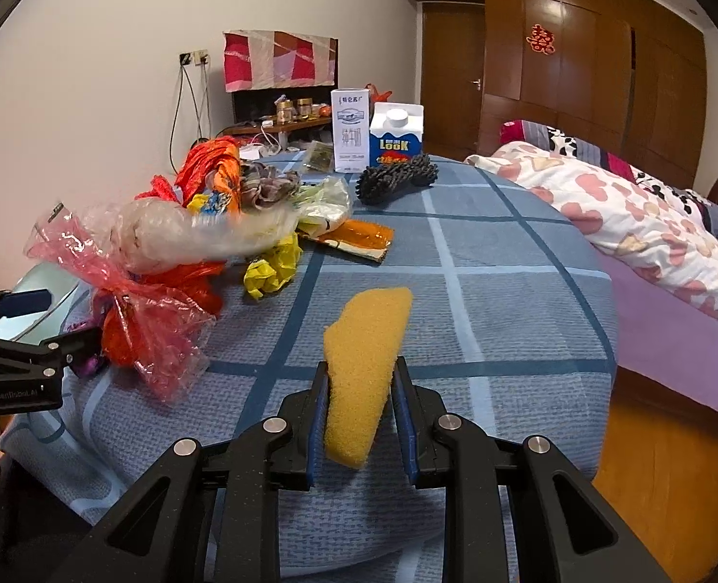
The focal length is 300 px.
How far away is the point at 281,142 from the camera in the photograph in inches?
52.12

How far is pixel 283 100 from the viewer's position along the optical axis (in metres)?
1.46

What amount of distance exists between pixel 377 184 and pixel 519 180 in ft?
1.86

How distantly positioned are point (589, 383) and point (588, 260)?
164 millimetres

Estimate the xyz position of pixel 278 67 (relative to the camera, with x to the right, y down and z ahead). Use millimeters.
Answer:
(-465, -1310, 1342)

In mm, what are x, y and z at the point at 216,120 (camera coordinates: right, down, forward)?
(-799, -969, 1350)

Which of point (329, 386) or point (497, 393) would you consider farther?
point (497, 393)

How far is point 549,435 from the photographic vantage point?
111 mm

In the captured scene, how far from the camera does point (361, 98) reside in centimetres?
36.2

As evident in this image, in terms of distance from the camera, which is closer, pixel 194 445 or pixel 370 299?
pixel 194 445

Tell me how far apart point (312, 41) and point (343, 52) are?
28.45 inches

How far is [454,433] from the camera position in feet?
0.22

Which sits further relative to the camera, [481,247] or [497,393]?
[481,247]

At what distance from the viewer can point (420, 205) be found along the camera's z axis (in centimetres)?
33.5

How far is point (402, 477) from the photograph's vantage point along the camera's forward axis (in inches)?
4.07

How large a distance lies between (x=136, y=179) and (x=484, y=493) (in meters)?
1.67

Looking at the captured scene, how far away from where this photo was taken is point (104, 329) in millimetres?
117
